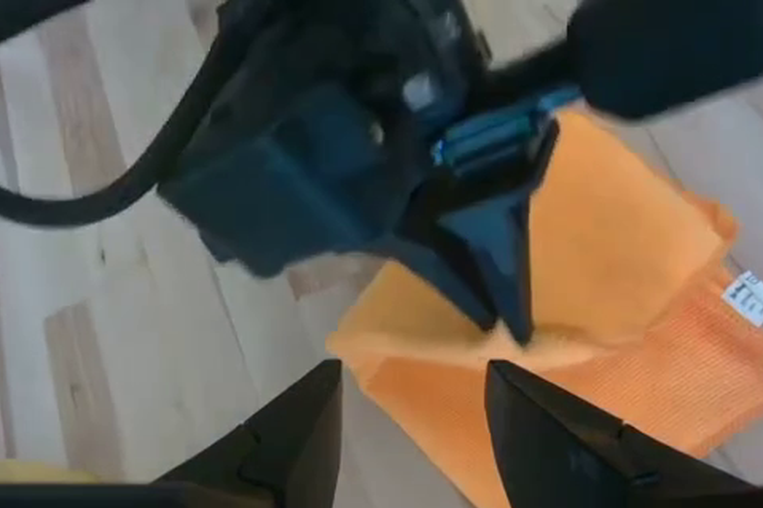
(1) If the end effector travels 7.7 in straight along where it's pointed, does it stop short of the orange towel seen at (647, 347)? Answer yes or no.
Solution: no
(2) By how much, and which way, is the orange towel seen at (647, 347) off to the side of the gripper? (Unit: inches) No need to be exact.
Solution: right by 5 in
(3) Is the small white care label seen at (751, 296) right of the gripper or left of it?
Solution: right
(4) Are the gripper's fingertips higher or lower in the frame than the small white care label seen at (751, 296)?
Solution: lower
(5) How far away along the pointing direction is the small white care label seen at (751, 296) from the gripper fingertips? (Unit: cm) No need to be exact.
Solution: 15 cm
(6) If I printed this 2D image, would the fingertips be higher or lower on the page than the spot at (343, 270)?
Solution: lower
